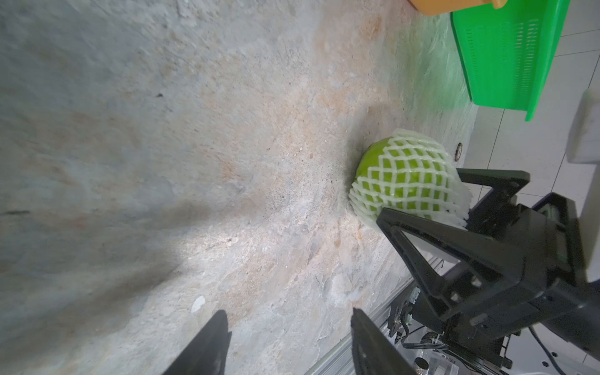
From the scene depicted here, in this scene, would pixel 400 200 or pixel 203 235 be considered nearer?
pixel 203 235

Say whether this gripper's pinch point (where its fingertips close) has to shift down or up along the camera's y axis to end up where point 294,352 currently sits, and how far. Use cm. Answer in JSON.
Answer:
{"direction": "down", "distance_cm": 8.6}

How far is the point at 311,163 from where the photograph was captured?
0.155 metres

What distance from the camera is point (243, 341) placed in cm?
14.7

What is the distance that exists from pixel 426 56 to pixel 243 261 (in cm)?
29.8

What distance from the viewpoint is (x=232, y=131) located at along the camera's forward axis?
108 mm

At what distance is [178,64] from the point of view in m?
0.086

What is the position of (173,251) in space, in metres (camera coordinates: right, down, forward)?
(-0.057, 0.025, 0.102)

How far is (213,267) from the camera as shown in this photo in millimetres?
119

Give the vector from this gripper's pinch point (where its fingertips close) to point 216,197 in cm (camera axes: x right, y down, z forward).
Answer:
(-4.0, -5.0, 1.5)

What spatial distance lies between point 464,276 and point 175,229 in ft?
0.619

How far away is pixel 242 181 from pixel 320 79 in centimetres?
8.5

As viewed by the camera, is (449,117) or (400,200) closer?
(400,200)

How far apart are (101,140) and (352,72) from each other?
16.3 cm

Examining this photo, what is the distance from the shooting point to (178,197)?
98 mm

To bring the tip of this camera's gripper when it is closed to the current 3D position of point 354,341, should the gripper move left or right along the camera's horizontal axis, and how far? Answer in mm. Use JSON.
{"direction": "right", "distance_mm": 27}

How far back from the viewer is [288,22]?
0.116 meters

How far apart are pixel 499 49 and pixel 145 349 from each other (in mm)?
465

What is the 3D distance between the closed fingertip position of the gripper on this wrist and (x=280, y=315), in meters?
0.085

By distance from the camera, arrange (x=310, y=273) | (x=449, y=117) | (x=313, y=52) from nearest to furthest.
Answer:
(x=313, y=52), (x=310, y=273), (x=449, y=117)

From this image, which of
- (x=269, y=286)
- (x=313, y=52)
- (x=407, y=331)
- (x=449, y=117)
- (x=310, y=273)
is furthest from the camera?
(x=407, y=331)

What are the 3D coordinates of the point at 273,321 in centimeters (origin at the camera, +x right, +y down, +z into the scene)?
(-1.4, 9.2, 16.5)

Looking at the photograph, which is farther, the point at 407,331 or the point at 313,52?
the point at 407,331

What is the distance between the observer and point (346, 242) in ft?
0.715

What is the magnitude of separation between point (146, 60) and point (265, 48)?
0.187 feet

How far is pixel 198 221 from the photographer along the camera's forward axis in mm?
107

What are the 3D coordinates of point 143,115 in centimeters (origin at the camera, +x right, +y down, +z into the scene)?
(-5.8, -3.0, 8.3)
